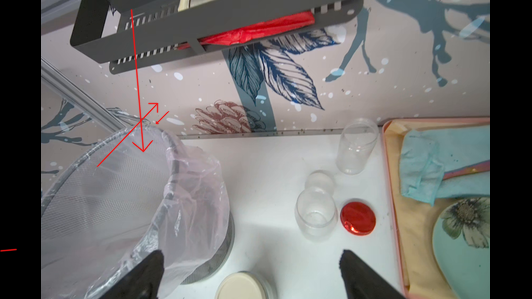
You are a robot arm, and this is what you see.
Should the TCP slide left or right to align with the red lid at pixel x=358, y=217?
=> Right, that's it.
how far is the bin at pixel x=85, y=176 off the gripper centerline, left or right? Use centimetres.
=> My estimate is 29 cm left.
